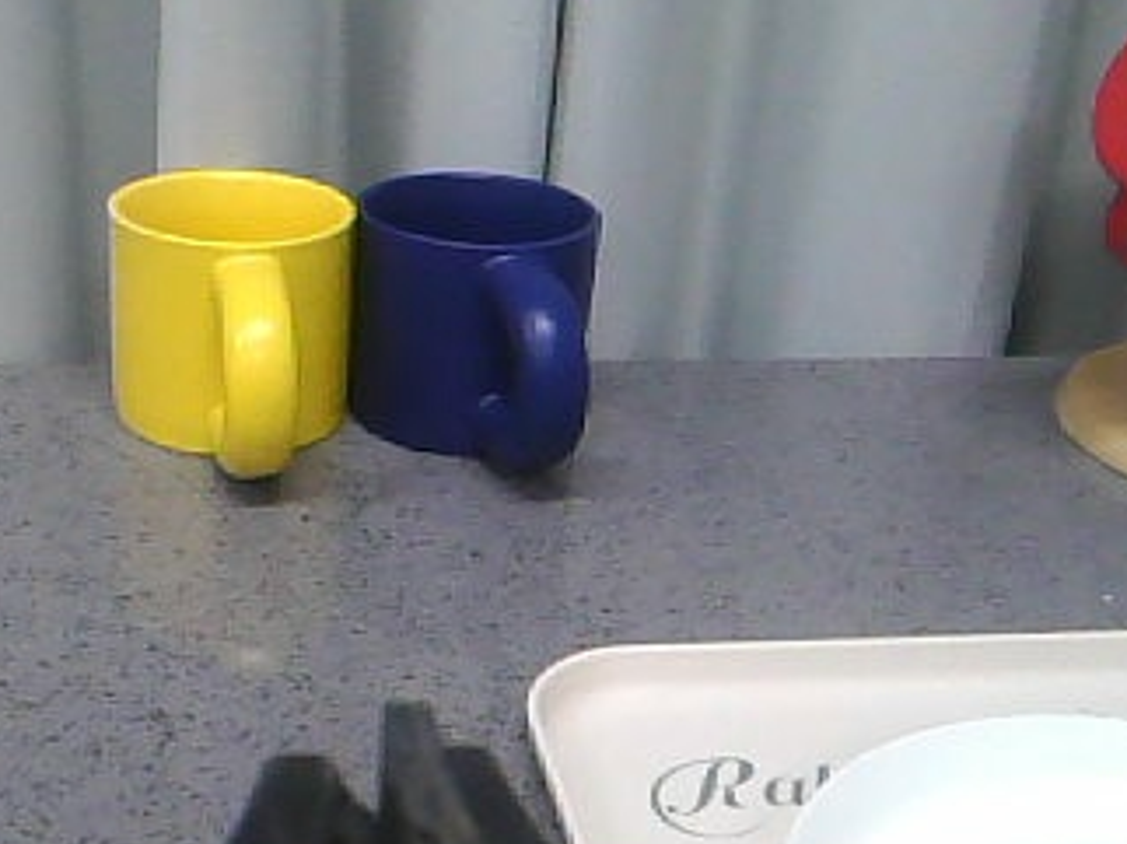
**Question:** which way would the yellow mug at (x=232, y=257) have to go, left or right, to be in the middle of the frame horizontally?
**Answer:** right

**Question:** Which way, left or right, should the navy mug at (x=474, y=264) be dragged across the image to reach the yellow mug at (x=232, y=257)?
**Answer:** left

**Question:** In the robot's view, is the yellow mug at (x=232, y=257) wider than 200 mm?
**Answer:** No.

